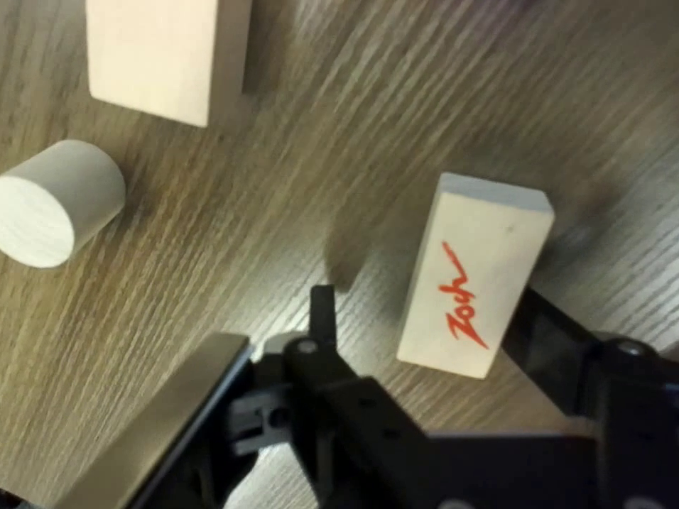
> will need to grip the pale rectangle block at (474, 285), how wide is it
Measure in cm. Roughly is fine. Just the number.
3
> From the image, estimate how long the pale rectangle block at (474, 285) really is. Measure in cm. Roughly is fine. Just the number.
6
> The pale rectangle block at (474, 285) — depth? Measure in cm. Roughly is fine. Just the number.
14
